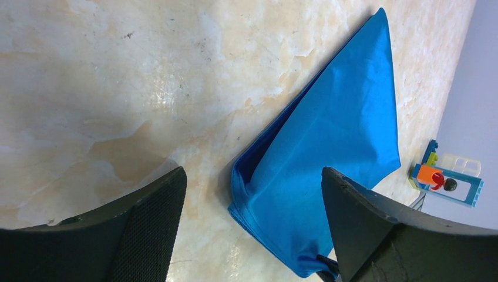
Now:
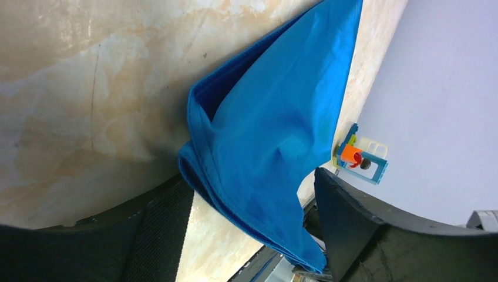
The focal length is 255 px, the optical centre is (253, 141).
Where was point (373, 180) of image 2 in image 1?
[466, 202]
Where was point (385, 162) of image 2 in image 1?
[479, 180]
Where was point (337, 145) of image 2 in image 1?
[411, 166]
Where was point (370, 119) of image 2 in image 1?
[450, 133]
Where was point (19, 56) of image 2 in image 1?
[135, 174]
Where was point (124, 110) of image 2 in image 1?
[188, 187]
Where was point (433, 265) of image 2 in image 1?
on the gripper
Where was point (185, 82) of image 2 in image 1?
[227, 159]
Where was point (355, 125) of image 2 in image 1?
[432, 142]
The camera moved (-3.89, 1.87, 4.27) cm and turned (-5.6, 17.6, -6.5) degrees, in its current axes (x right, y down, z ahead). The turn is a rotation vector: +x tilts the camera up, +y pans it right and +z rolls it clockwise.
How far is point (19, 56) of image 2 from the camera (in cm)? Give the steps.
Same point in image 1: (135, 174)
Lens distortion: small
Without the rotation = (135, 174) rotated by (5.6, -17.6, 6.5) degrees = (19, 132)
Parallax in y = 132 - 56 = 76 px
Pixels from centre = 132 - 141 = -9 px
Depth = (focal length * move down - pixels from centre * move ahead) / parallax = (255 * 1.87 - (-9) * 4.27) / 76 = (476.85 - (-38.43)) / 76 = 515.28 / 76 = 6.8 cm
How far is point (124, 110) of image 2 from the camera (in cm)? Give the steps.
Same point in image 1: (188, 187)
Lens distortion: small
Without the rotation = (188, 187) rotated by (5.6, -17.6, 6.5) degrees = (92, 153)
Parallax in y = 153 - 110 = 43 px
Pixels from centre = 153 - 141 = 12 px
Depth = (focal length * move down - pixels from centre * move ahead) / parallax = (255 * 1.87 - 12 * 4.27) / 43 = (476.85 - 51.24) / 43 = 425.61 / 43 = 9.9 cm
